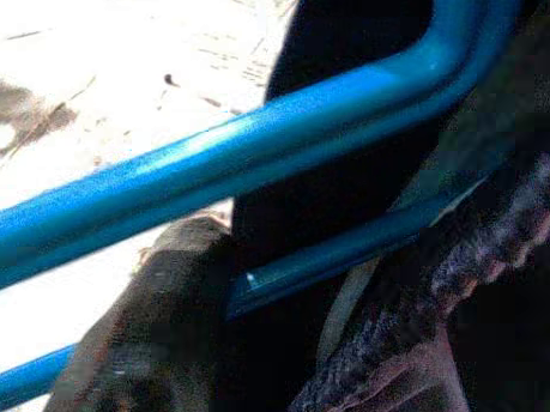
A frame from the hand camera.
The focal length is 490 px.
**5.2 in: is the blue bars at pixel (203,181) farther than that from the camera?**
no

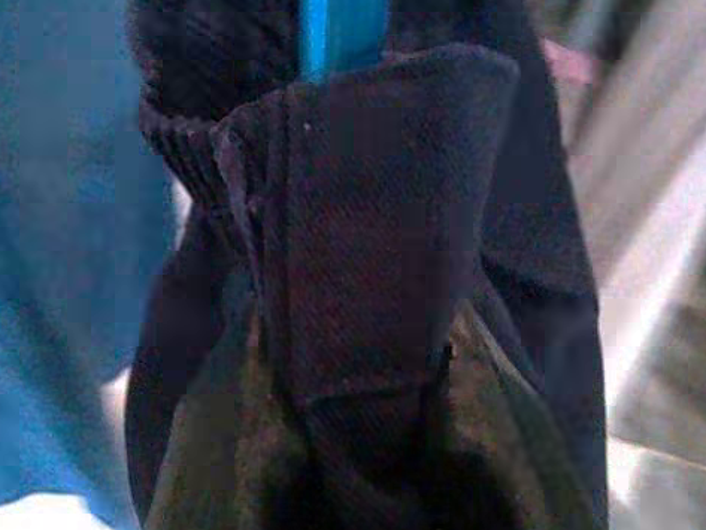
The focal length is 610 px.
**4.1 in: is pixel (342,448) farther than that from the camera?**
no

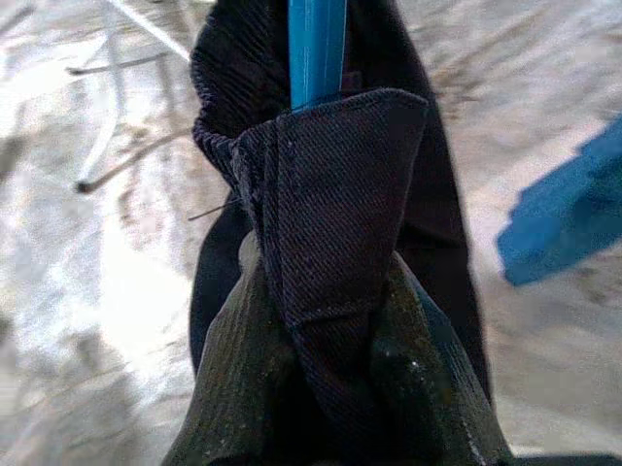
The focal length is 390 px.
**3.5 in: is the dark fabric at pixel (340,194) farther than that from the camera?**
no

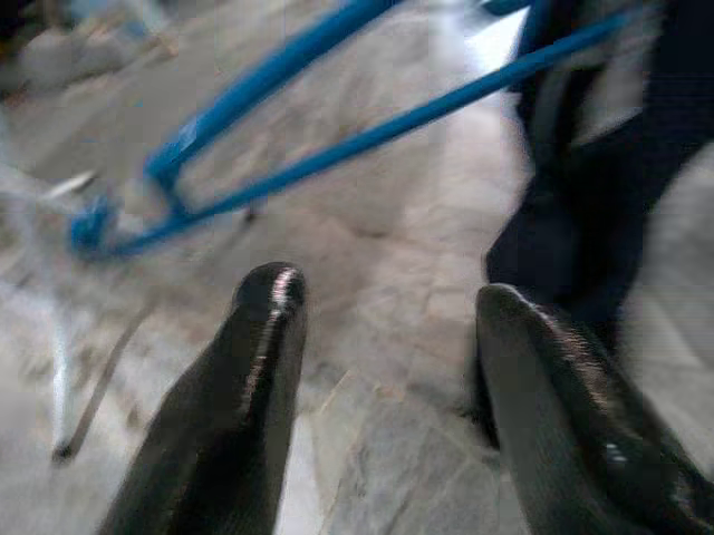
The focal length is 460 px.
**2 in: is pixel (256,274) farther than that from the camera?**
yes

